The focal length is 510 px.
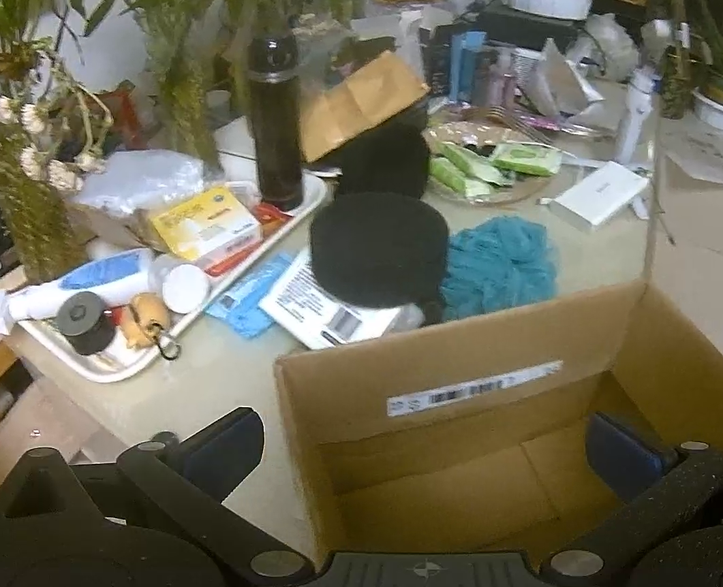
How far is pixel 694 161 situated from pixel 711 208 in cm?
14.6

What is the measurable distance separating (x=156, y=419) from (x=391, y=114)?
489mm

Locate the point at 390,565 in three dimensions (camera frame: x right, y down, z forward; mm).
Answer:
(3, 36, 60)

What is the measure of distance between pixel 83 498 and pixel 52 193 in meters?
0.557

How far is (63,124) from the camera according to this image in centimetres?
31.2

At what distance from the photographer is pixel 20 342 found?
50.5cm

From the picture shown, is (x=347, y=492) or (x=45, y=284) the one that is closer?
(x=347, y=492)

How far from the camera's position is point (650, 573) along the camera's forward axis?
0.157ft

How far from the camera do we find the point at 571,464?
37.7 centimetres

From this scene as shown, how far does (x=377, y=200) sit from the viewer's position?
473mm

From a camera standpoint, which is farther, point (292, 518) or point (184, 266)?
point (184, 266)

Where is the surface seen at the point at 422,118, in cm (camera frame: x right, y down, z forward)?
(9.4, -28.7, 78.5)

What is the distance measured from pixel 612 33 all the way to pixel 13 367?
1.489 meters

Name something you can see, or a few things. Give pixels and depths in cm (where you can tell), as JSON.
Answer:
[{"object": "round black sponge", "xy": [379, 246], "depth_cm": 42.5}, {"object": "open cardboard box", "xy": [458, 382], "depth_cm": 31.2}, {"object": "tall black flask", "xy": [275, 123], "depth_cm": 59.9}, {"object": "teal mesh bath pouf", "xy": [502, 266]}, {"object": "brown paper bag", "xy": [362, 106], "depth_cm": 69.6}]

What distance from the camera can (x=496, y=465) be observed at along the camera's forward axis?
1.262 ft

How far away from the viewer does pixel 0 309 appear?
48.3cm

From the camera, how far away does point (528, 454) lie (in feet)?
1.271

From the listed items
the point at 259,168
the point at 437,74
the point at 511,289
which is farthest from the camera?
the point at 437,74
